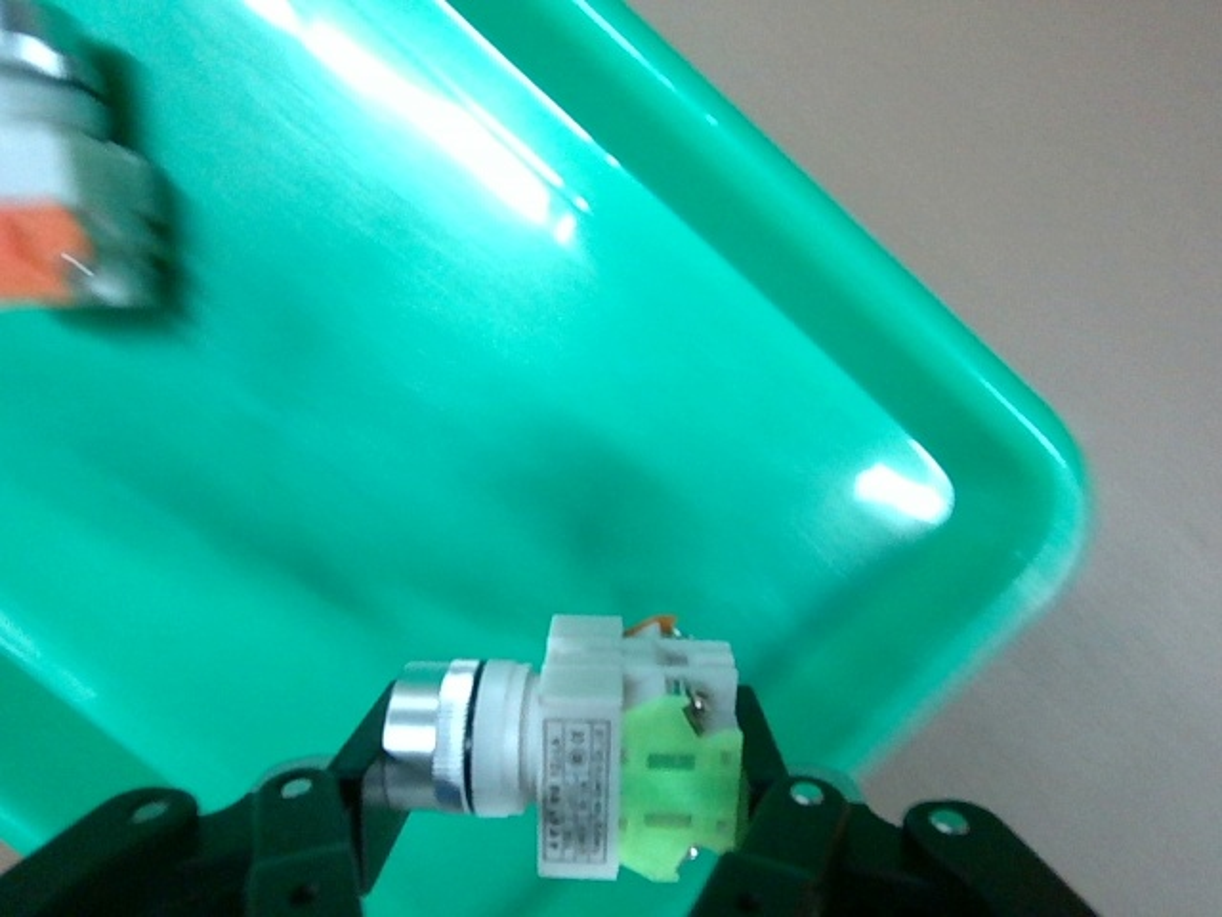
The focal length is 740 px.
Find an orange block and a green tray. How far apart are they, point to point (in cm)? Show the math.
Orange block: pixel (44, 237), depth ≈ 15.8 cm
Green tray: pixel (520, 344), depth ≈ 18.4 cm
Offset in the image plane ≈ 10.1 cm
Depth offset = 18.4 − 15.8 = 2.6 cm
Total distance = √(offset in the image plane² + depth offset²) = √(10.1² + 2.6²) = 10.4 cm
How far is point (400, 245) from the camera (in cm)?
18.1
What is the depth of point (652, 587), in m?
0.195
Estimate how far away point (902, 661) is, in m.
0.175
